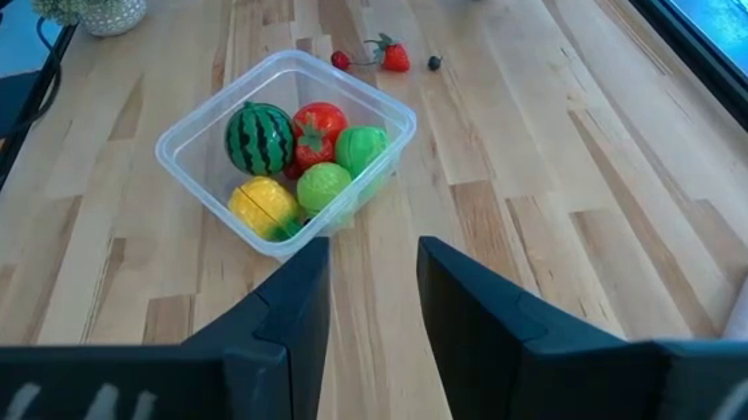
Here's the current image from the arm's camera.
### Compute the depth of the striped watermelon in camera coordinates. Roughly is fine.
371 millimetres.

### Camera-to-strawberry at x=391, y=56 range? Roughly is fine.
500 millimetres.

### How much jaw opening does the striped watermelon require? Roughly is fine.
58 millimetres.

